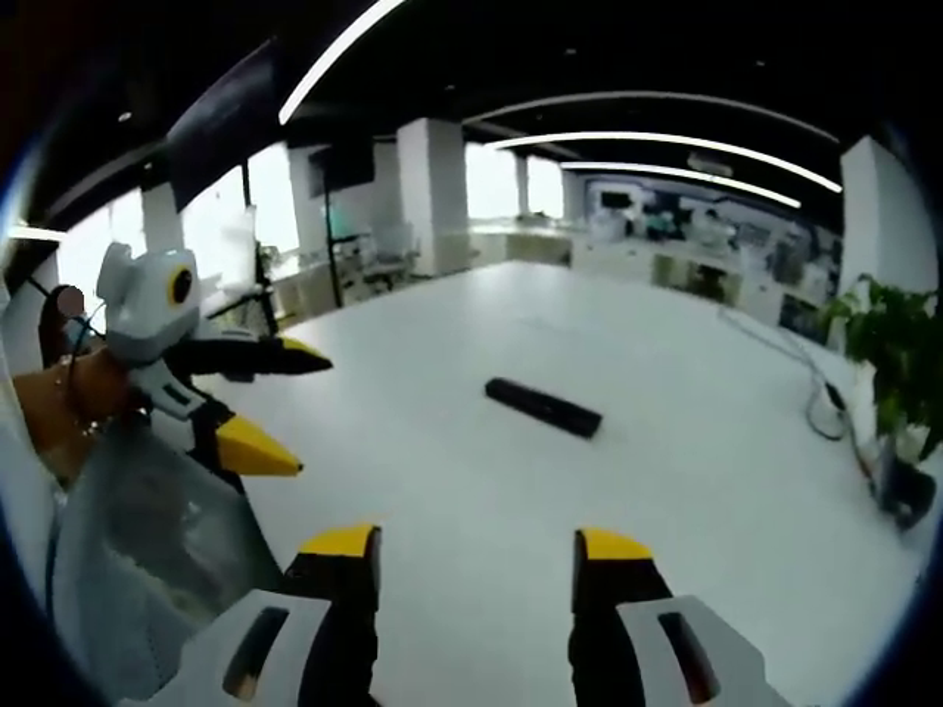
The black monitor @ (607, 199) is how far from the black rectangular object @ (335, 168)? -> That's roughly 437.6 centimetres.
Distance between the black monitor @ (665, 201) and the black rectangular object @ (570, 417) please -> They're about 510.2 centimetres apart.
